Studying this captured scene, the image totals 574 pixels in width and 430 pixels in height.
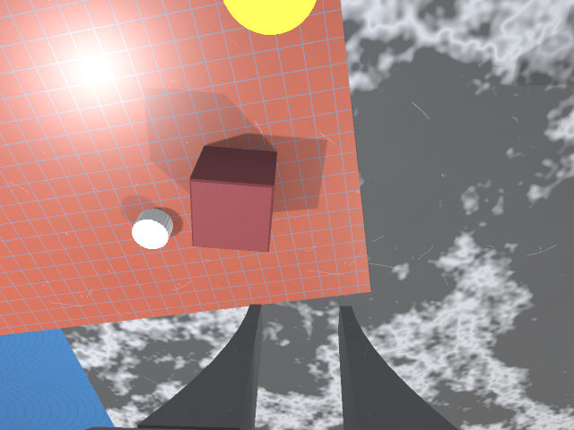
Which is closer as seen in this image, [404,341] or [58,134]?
[58,134]

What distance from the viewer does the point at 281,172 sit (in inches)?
11.89

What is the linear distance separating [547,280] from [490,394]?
14.4 centimetres

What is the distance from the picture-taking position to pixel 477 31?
252 mm

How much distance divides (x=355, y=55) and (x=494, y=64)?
0.082m

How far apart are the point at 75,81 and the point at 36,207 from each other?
0.106m

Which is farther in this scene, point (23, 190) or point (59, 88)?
point (23, 190)

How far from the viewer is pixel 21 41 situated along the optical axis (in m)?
0.260

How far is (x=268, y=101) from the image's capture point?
0.276 meters

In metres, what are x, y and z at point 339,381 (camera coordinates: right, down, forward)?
(0.050, 0.158, 0.421)

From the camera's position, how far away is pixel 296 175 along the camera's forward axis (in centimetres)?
30.3

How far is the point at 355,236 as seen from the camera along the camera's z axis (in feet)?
1.080

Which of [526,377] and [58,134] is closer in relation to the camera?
[58,134]

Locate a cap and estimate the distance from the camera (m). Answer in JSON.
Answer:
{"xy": [152, 228], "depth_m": 0.312}

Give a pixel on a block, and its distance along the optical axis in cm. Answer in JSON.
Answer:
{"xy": [232, 198], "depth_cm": 25.8}

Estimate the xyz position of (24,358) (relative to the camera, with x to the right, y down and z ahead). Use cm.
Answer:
(-93.7, 51.4, 158.2)

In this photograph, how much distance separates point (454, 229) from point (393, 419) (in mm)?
247

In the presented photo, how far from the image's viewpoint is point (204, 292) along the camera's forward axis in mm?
363

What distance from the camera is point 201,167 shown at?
0.872 feet
